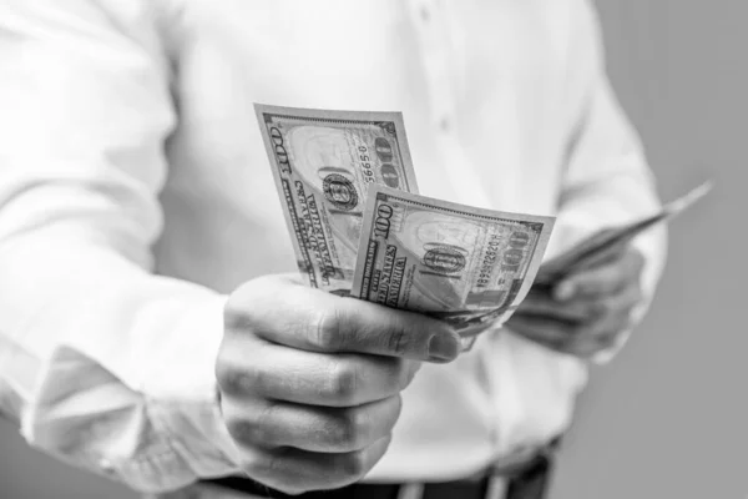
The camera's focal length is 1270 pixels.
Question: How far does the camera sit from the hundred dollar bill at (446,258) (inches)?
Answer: 18.0 inches

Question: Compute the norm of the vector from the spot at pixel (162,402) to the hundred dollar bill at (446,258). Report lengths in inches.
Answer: 5.6 inches

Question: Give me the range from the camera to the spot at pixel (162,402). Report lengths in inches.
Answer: 20.5 inches

